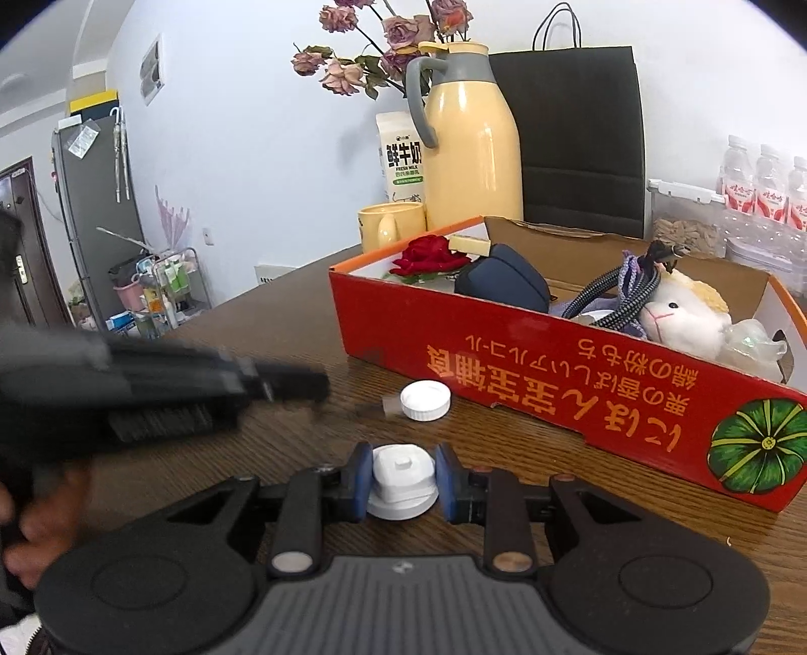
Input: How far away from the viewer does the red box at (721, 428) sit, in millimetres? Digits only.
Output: 123
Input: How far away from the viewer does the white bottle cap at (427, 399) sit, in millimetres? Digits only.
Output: 222
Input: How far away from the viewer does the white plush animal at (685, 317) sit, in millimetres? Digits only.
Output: 175
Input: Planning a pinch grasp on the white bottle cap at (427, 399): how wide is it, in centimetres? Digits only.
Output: 2.9
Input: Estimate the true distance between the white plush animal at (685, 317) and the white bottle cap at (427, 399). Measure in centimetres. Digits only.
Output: 16.7
